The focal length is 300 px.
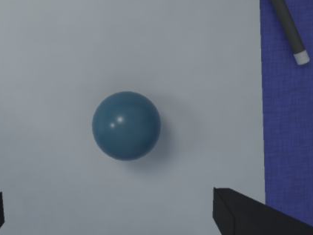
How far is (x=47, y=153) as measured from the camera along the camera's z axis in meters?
0.326

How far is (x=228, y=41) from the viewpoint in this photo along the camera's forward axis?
0.312 metres

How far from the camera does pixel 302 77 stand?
0.327 meters

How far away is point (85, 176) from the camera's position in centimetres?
33.5

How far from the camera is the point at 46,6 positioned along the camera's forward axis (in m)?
0.292

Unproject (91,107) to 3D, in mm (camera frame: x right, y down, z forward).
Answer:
(-69, -11, 318)

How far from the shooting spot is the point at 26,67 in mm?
304

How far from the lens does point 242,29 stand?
0.310m

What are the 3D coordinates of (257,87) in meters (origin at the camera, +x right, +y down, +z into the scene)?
(0.104, -0.031, 0.324)

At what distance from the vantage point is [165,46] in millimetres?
309

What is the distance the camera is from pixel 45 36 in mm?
299

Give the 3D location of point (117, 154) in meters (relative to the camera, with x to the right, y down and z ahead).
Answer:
(-0.035, 0.033, 0.269)
